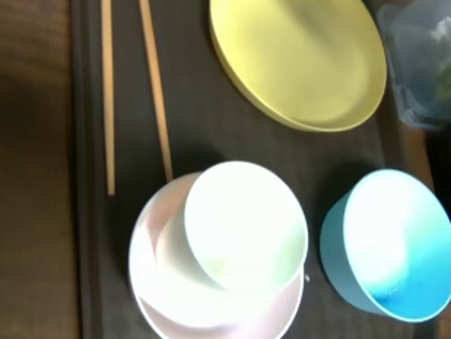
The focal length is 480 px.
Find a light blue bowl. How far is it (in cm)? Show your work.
Position in the image: (388, 244)
Endpoints: (341, 198), (447, 305)
Span in the image = √((447 - 341)² + (305 - 198)²) = 151 px
True span ≈ 12.1 cm
Distance from the camera = focal length × true span / span in the image = 480 × 12.1 / 151 = 38.5 cm
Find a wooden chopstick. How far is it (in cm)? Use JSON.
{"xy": [161, 129], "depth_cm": 35.0}
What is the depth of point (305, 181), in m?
0.400
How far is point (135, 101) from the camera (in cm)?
34.8
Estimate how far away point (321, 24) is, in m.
0.451
